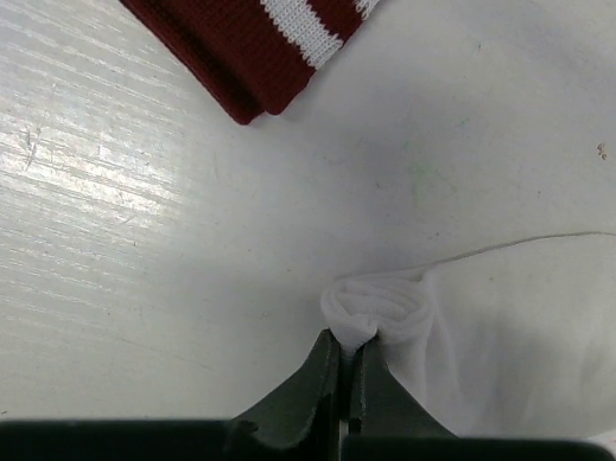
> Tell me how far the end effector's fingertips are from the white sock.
About 78 millimetres.
